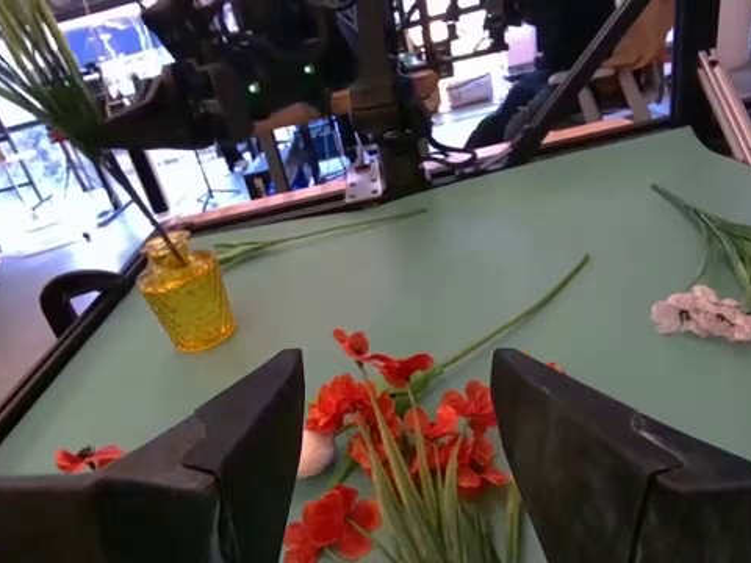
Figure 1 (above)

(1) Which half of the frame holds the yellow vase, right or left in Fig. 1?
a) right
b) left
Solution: b) left
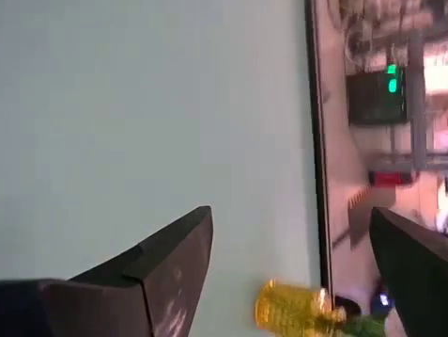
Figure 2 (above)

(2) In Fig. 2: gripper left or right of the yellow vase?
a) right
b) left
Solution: b) left
